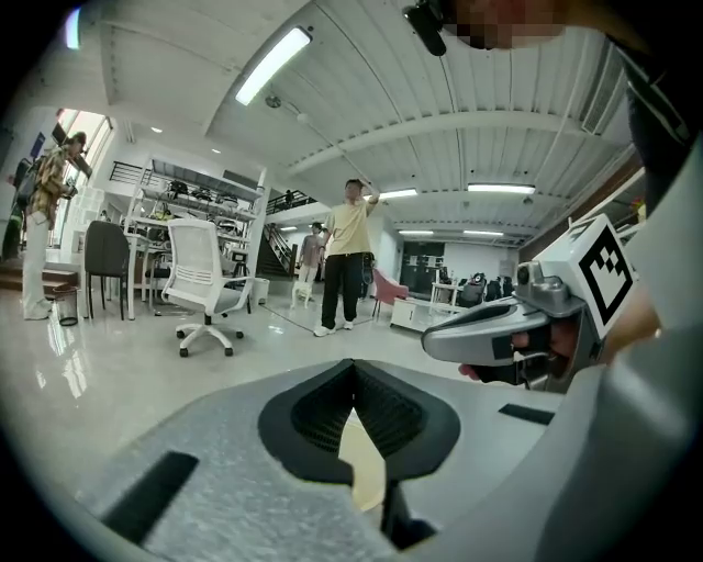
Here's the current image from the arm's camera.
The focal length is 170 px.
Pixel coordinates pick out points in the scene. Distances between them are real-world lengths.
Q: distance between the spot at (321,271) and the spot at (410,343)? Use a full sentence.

From the spot at (321,271) to the spot at (410,343) it is 4.8 meters.

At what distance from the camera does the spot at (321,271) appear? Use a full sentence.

The spot at (321,271) sits 6.1 meters from the camera.

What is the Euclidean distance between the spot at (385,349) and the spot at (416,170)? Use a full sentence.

Going straight from the spot at (385,349) to the spot at (416,170) covers 3.3 meters.

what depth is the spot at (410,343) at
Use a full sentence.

The spot at (410,343) lies at roughly 1.8 meters from the camera.

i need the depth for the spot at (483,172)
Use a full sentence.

The distance between the lens and the spot at (483,172) is 2.3 meters.

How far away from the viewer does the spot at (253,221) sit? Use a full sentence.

In camera coordinates, the spot at (253,221) has a depth of 2.7 meters.

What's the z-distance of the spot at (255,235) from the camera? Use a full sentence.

In this image, the depth of the spot at (255,235) is roughly 2.8 meters.

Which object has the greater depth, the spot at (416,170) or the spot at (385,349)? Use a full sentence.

Depth comparison of the spot at (416,170) and the spot at (385,349): the farther is the spot at (416,170).

